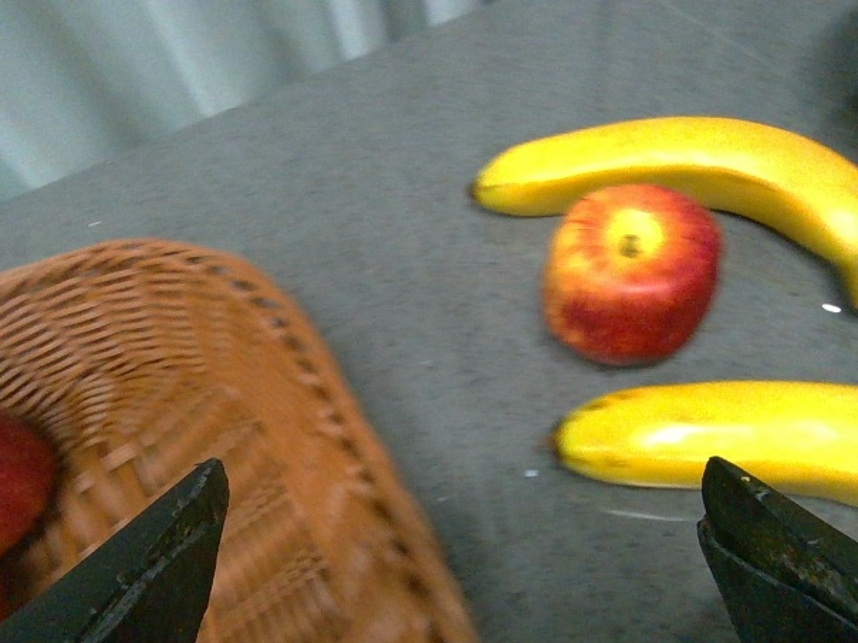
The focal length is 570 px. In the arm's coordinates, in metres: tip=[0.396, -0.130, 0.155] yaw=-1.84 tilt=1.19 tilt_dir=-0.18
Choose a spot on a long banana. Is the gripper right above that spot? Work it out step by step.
Long banana: at (764, 173)
Spot straight below the gripper: (494, 626)
Error right in the image ≈ 0.141 m
Error up in the image ≈ 0.177 m
Image right, in the arm's axes = (cos(yaw), sin(yaw)) = (cos(-1.84), sin(-1.84)) = (-0.266, -0.964)
Image up, in the arm's axes = (-sin(yaw), cos(yaw)) = (0.964, -0.266)
Move = error right · image right + error up · image up = 0.141 · (-0.266, -0.964) + 0.177 · (0.964, -0.266) = (0.133, -0.183) m
Goal = tip + move = (0.396, -0.130) + (0.133, -0.183) = (0.529, -0.313) m
Distance to move = √(0.133² + (-0.183)²) = 0.226 m
Lined up (within 0.02 m)? 0.226 ≥ 0.02, so no
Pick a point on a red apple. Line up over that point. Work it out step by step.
Red apple: at (0, 462)
Spot straight below the gripper: (494, 626)
Error right in the image ≈ -0.183 m
Error up in the image ≈ 0.051 m
Image right, in the arm's axes = (cos(yaw), sin(yaw)) = (cos(-1.84), sin(-1.84)) = (-0.266, -0.964)
Image up, in the arm's axes = (-sin(yaw), cos(yaw)) = (0.964, -0.266)
Move = error right · image right + error up · image up = -0.183 · (-0.266, -0.964) + 0.051 · (0.964, -0.266) = (0.098, 0.163) m
Goal = tip + move = (0.396, -0.130) + (0.098, 0.163) = (0.494, 0.033) m
Distance to move = √(0.098² + 0.163²) = 0.190 m
Already lined up (within 0.02 m)? 0.190 ≥ 0.02, so no
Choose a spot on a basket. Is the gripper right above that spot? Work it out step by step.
Basket: at (155, 355)
Spot straight below the gripper: (494, 626)
Error right in the image ≈ -0.154 m
Error up in the image ≈ 0.120 m
Image right, in the arm's axes = (cos(yaw), sin(yaw)) = (cos(-1.84), sin(-1.84)) = (-0.266, -0.964)
Image up, in the arm's axes = (-sin(yaw), cos(yaw)) = (0.964, -0.266)
Move = error right · image right + error up · image up = -0.154 · (-0.266, -0.964) + 0.120 · (0.964, -0.266) = (0.157, 0.117) m
Goal = tip + move = (0.396, -0.130) + (0.157, 0.117) = (0.553, -0.013) m
Distance to move = √(0.157² + 0.117²) = 0.196 m
Lined up (within 0.02 m)? 0.196 ≥ 0.02, so no
